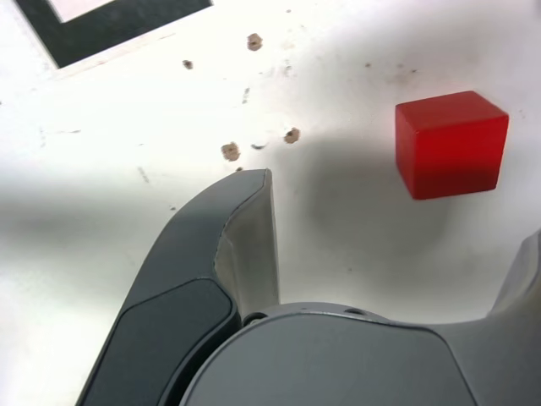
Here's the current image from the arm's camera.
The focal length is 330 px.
> For this image, determine the depth of the red cube. A rough figure will do.
15 centimeters
> Do you know how wide the red cube is? A rough figure will do.
5 centimeters
